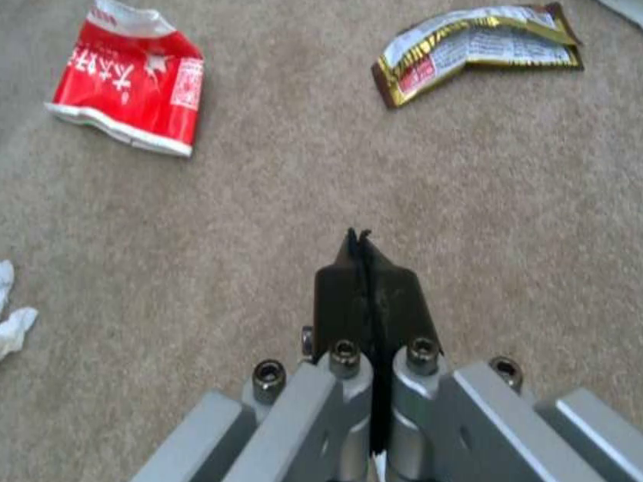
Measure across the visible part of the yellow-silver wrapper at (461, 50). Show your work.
Actual size: about 19.0 cm
Edge pixels: (372, 70), (570, 28)
Size in pixels = sqrt((570 - 372)^2 + (70 - 28)^2) = 202 px
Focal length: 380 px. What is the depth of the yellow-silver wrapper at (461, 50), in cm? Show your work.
Depth = focal length * actual size / size in pixels = 380 * 19.0 / 202 = 35.7 cm
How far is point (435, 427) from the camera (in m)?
0.089
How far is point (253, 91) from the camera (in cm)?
35.8
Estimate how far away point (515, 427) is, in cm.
6.7
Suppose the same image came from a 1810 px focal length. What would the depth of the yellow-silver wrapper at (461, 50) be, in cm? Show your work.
Depth = focal length * actual size / size in pixels = 1810 * 19.0 / 202 = 170.2 cm
